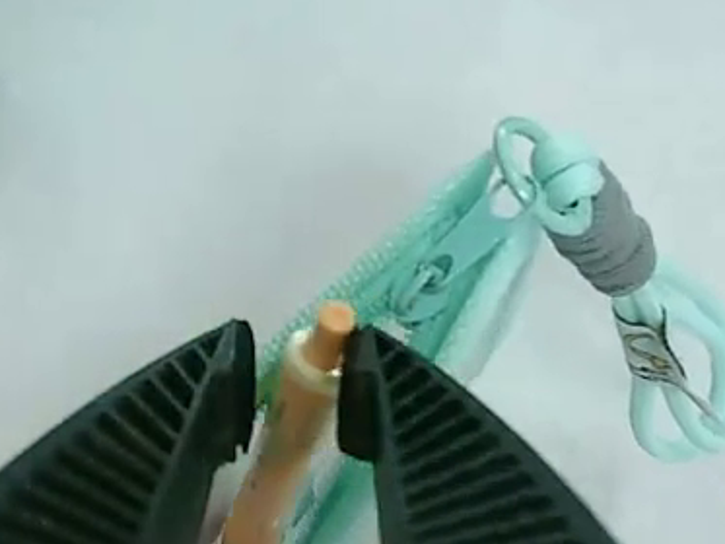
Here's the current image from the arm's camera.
### Say which is nearer to the lens: the surface at (294, 193) or the surface at (119, 68).
the surface at (294, 193)

### Say which is nearer to the lens: the surface at (630, 387) or the surface at (216, 76).
the surface at (630, 387)

### Could you tell me how far apart the surface at (568, 8) and the surface at (630, 387) really are?
~0.165 metres

### At what distance from the camera does the surface at (269, 136) appear?
~0.407 metres

### how far away is the surface at (294, 193) from the surface at (119, 68)
~0.141 metres

### Give me the depth of the surface at (568, 8).
~0.378 metres

### Estimate the true distance between the surface at (269, 136) and the surface at (216, 76).
~0.052 metres

### Estimate the camera's range to the surface at (372, 37).
~0.407 metres

